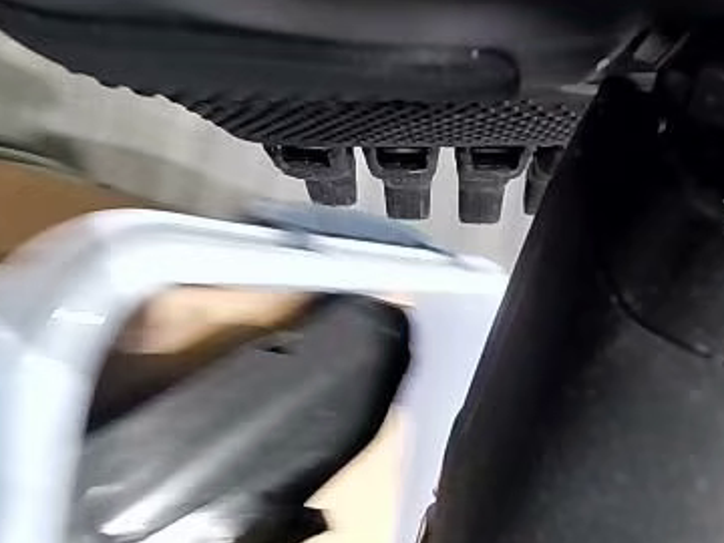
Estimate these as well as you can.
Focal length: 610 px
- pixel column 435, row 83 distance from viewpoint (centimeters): 6.1
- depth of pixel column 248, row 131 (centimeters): 10.6
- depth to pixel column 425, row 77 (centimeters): 6.0
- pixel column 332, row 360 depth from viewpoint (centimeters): 43.3
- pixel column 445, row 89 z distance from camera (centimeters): 6.2
